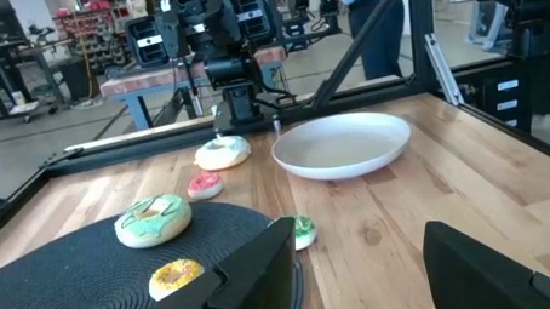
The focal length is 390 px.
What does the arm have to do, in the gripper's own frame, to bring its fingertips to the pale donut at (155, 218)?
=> left 211 millimetres, down 145 millimetres, forward 300 millimetres
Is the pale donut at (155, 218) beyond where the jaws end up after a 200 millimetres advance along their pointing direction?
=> yes
